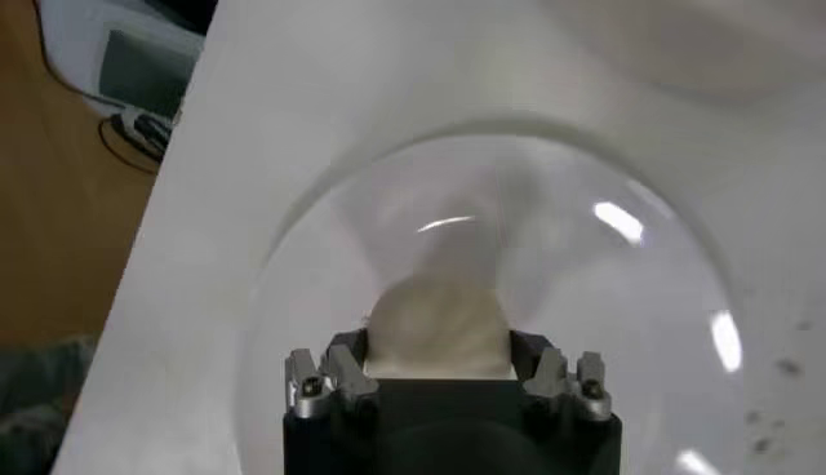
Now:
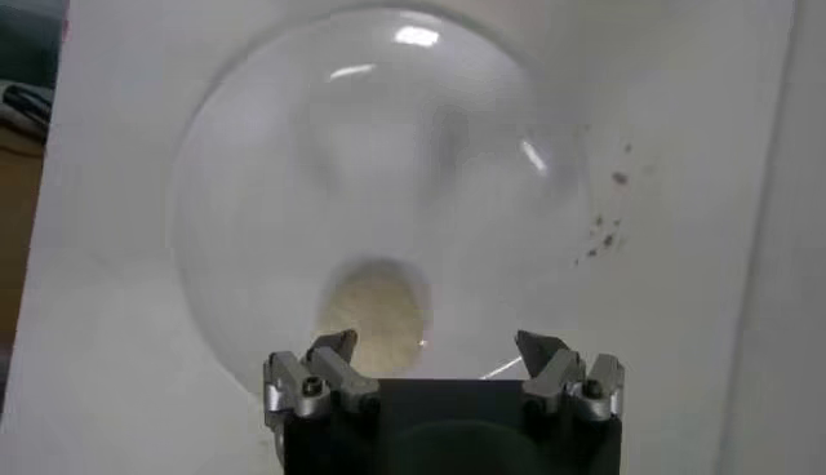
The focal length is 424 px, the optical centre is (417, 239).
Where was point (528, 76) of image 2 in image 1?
[686, 229]
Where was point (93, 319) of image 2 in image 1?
[144, 422]
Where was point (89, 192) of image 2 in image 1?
[168, 286]
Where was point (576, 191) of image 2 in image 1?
[727, 380]
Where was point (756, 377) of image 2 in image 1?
out of view
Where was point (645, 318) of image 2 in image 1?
out of view
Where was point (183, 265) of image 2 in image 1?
[245, 387]
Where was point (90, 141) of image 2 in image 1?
[180, 232]
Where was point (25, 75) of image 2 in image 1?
[155, 104]
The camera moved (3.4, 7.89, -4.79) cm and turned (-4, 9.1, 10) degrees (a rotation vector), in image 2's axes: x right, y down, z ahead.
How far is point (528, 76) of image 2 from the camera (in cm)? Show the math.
Same point in image 1: (686, 229)
Lens distortion: small
Corrected for the turn = (686, 229) rotated by (4, -9.1, -10) degrees = (594, 164)
Disparity in y = 164 - 76 = 88 px
Pixels from centre = 164 - 239 = -75 px
Depth = (focal length × move down - pixels from centre × move ahead) / disparity = (424 × 7.89 - (-75) × (-4.79)) / 88 = (3345.36 - 359.25) / 88 = 2986.11 / 88 = 33.9 cm
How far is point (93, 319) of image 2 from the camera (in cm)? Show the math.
Same point in image 1: (144, 422)
Lens distortion: small
Corrected for the turn = (144, 422) rotated by (4, -9.1, -10) degrees = (88, 461)
Disparity in y = 461 - 319 = 142 px
Pixels from centre = 461 - 239 = 222 px
Depth = (focal length × move down - pixels from centre × move ahead) / disparity = (424 × 7.89 - 222 × (-4.79)) / 142 = (3345.36 - (-1063.38)) / 142 = 4408.74 / 142 = 31.0 cm
